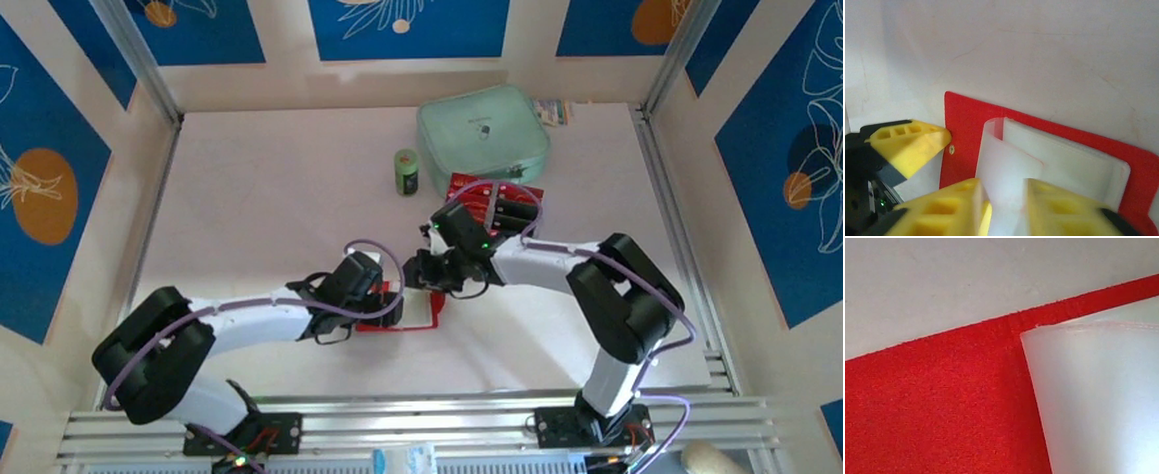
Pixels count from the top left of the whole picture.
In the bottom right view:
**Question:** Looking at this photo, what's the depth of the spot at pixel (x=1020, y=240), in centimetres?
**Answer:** About 11.6 cm.

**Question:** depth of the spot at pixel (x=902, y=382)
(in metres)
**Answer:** About 0.100 m.

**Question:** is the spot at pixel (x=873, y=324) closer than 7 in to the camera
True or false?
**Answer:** True.

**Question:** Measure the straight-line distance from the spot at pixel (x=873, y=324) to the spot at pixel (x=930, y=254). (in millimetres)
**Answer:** About 23 mm.

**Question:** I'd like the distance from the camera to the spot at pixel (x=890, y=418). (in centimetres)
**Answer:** About 9.8 cm.

